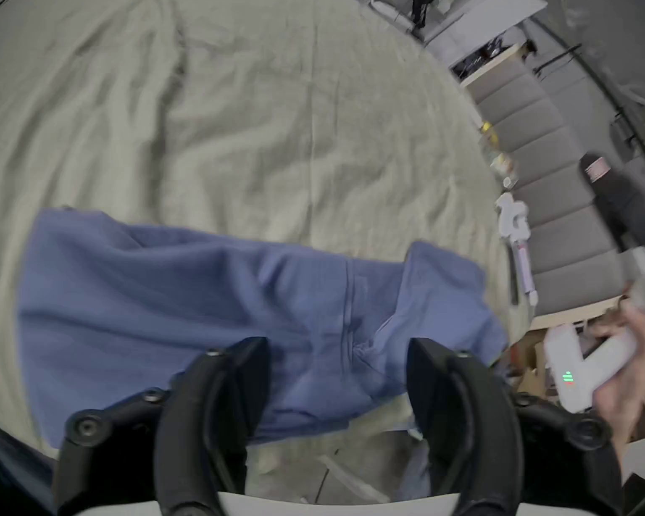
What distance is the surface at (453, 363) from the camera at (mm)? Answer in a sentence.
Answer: The distance between the lens and the surface at (453, 363) is 74 mm.
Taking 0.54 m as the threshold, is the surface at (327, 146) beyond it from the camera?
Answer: nope
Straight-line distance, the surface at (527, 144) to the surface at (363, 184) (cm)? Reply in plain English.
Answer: Straight-line distance, the surface at (527, 144) to the surface at (363, 184): 90.4 cm.
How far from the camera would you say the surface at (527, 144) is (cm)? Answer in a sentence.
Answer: The range from the camera to the surface at (527, 144) is 61.7 cm.
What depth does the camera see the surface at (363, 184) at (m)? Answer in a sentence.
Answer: The surface at (363, 184) has a depth from the camera of 0.243 m.
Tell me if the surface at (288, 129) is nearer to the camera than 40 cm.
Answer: yep
